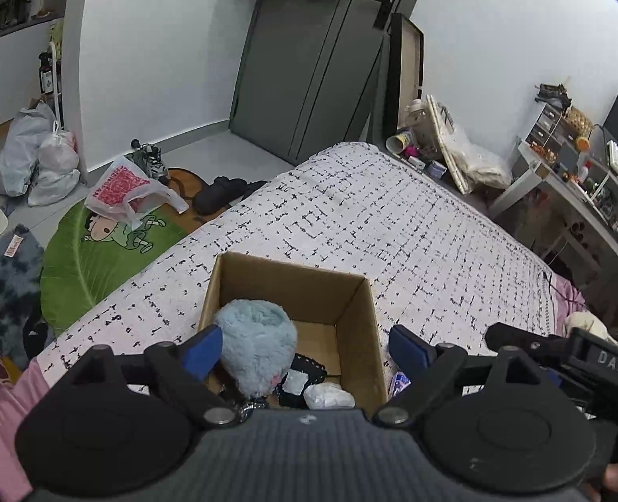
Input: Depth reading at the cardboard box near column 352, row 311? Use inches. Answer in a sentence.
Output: The cardboard box near column 352, row 311 lies at roughly 12.6 inches from the camera.
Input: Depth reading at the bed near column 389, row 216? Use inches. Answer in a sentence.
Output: The bed near column 389, row 216 lies at roughly 22.4 inches from the camera.
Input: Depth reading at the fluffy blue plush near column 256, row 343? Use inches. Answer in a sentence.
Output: The fluffy blue plush near column 256, row 343 lies at roughly 9.3 inches from the camera.
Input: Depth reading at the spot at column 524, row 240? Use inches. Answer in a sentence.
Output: The spot at column 524, row 240 lies at roughly 36.7 inches from the camera.
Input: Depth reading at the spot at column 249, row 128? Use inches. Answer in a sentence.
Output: The spot at column 249, row 128 lies at roughly 62.6 inches from the camera.
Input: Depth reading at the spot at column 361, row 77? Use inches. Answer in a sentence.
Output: The spot at column 361, row 77 lies at roughly 44.8 inches from the camera.
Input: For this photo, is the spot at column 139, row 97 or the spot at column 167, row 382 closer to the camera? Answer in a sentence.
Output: For the spot at column 139, row 97 versus the spot at column 167, row 382, closer to the camera is the spot at column 167, row 382.
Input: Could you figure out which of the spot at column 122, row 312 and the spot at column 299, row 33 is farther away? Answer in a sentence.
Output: Between the spot at column 122, row 312 and the spot at column 299, row 33, the greater distance from the camera belongs to the spot at column 299, row 33.
